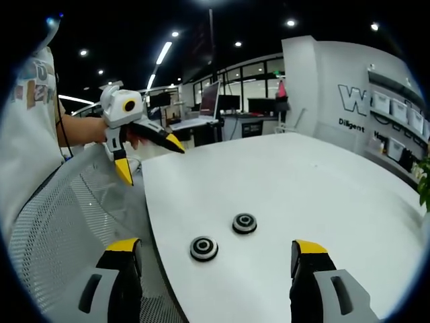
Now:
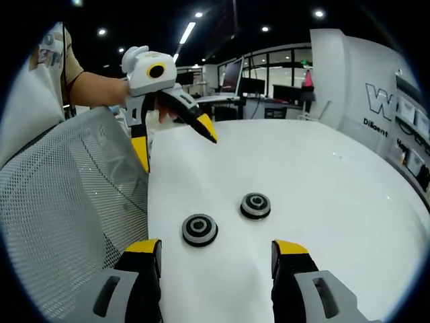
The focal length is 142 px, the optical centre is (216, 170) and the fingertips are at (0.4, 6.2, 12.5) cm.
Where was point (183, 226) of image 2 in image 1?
[190, 247]
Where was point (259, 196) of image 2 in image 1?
[246, 215]
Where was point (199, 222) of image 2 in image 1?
[203, 242]
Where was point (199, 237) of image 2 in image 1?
[204, 254]
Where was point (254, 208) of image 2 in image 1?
[244, 226]
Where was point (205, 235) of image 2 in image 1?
[209, 252]
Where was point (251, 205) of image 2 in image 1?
[241, 224]
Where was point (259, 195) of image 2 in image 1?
[246, 214]
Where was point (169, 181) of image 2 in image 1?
[166, 210]
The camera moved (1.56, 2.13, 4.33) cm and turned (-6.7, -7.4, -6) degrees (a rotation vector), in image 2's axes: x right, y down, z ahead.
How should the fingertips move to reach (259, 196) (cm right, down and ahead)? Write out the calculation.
In image 1: (246, 215)
Lens distortion: small
Without the rotation = (246, 215) rotated by (6.7, 7.4, 6) degrees = (260, 202)
Disparity in y = 202 − 196 = 6 px, too small to triangulate
Depth by eye ≈ 20.0 cm
Right of the camera ≈ 6.3 cm
Down from the camera ≈ 3.7 cm
Offset = (right, down, depth) − fingertips = (6.3, 3.7, 20.0) − (0.4, 6.2, 12.5) = (5.9, -2.5, 7.5) cm
Is that point where the fingertips would close? no
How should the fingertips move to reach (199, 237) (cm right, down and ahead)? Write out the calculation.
In image 1: (204, 254)
Lens distortion: significant, but it mostly cancels in the depth
Without the rotation = (204, 254) rotated by (6.7, 7.4, 6) degrees = (215, 232)
Disparity in x = 215 − 199 = 16 px
Pixels from centre = 215 − 216 = -1 px
Depth = (focal length × move right − pixels from centre × move ahead) ÷ disparity = (142 × 1.56 − (-1) × 4.33) ÷ 16 = (221.52 − (-4.33)) ÷ 16 = 225.85 ÷ 16 = 14.1 cm
Right of the camera ≈ -1.9 cm
Down from the camera ≈ 7.1 cm
Offset = (right, down, depth) − fingertips = (-1.9, 7.1, 14.1) − (0.4, 6.2, 12.5) = (-2.3, 0.9, 1.6) cm
Is that point where the fingertips would close? no
